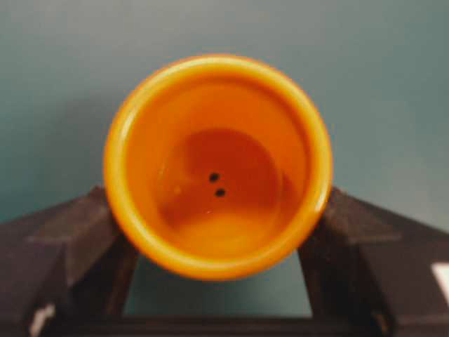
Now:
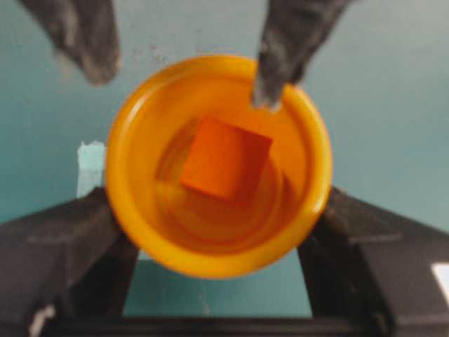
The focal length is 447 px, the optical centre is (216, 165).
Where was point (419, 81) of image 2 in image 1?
out of view
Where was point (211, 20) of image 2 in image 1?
out of view
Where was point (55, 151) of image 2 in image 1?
out of view
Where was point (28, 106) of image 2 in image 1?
out of view
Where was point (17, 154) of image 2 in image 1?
out of view
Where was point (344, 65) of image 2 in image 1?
out of view
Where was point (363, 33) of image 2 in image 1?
out of view
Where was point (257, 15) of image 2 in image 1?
out of view
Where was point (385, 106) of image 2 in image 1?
out of view
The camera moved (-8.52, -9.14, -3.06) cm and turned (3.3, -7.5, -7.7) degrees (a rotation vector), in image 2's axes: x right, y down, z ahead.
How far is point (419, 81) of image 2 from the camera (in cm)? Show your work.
Match in image 1: out of view, so can't triangulate
Estimated depth ≈ 24.4 cm
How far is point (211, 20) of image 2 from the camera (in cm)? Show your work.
Match in image 1: out of view, so can't triangulate
Estimated depth ≈ 24.8 cm
